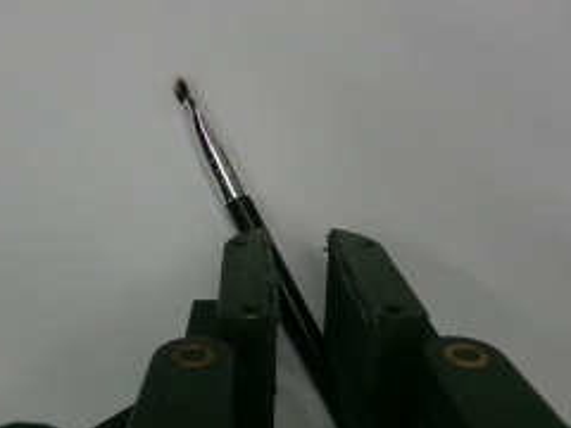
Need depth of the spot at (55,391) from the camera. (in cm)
That's 10 cm.

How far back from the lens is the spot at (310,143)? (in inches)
5 in from the camera.

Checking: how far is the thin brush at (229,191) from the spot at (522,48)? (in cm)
Around 8 cm, point to point.

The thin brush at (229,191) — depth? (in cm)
Maybe 12 cm.

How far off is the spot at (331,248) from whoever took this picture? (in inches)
The depth is 4 in.

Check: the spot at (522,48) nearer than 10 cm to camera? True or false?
false

